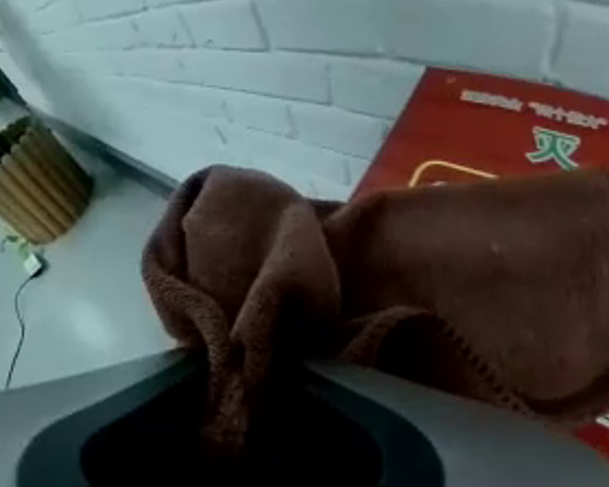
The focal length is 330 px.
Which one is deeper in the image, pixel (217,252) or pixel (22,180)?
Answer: pixel (22,180)
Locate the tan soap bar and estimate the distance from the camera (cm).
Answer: not in frame
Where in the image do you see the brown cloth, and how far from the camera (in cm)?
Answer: (468,280), 12 cm
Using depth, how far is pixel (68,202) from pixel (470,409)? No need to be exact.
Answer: 130 cm
